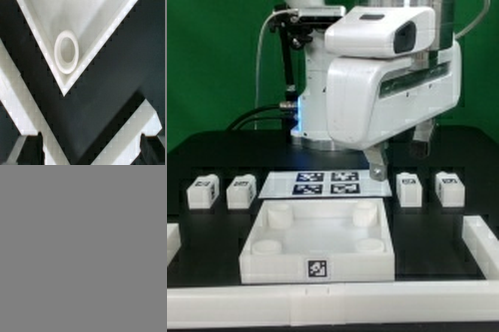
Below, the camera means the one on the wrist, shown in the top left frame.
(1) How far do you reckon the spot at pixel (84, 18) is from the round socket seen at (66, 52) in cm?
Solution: 4.1
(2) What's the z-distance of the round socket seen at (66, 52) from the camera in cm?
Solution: 18.5
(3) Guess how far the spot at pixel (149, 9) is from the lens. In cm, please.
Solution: 17.8
